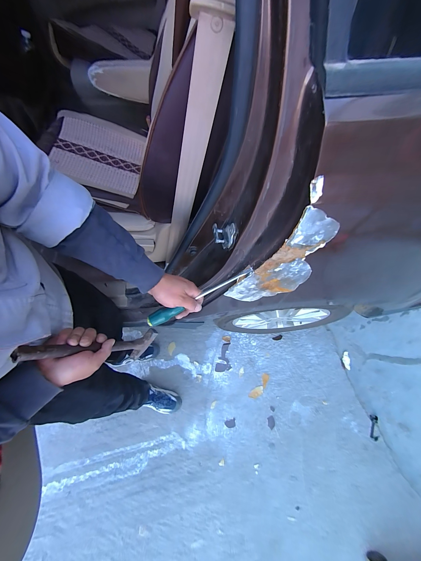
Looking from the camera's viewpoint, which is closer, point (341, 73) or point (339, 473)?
point (341, 73)

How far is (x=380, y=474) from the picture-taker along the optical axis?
1.10 m

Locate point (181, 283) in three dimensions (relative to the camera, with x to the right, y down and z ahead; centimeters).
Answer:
(-5.9, 0.6, 44.3)

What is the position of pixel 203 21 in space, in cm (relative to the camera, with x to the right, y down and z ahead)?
(-1.0, -33.6, 28.1)

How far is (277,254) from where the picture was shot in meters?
0.41

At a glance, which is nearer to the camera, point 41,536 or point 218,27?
point 218,27

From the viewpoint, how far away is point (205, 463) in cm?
108.2

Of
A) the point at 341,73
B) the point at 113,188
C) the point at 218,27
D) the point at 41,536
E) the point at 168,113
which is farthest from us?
the point at 41,536

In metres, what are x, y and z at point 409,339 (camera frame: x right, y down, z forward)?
(1.241, 0.369, 1.348)

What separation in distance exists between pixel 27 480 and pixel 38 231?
0.74m

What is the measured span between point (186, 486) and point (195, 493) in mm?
49

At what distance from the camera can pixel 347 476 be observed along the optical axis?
108.0 cm

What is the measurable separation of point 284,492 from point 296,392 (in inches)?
17.81

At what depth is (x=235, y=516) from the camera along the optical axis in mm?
1013

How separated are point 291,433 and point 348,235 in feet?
3.53

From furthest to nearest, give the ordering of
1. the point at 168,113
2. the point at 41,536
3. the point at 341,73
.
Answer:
the point at 41,536 → the point at 168,113 → the point at 341,73

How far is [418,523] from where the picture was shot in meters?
1.04

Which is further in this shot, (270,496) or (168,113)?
(270,496)

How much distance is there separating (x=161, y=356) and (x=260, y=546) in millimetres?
956

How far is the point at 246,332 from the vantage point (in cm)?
126.7

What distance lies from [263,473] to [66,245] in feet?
4.40

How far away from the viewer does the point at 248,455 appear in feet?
3.62

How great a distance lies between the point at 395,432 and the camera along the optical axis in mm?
1172
